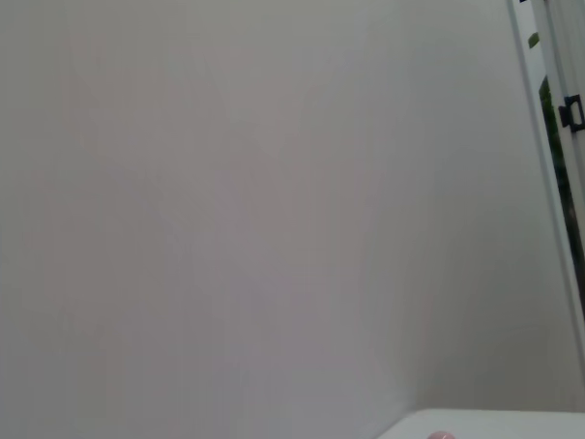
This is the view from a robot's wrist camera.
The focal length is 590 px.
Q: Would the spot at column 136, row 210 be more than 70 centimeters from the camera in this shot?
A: no
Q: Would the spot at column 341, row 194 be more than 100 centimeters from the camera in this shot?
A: no
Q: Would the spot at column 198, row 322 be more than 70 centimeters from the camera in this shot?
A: no
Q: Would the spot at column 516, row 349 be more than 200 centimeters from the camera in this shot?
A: no
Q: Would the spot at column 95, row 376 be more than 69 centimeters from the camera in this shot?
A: no
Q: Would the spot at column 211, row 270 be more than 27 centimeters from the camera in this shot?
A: yes
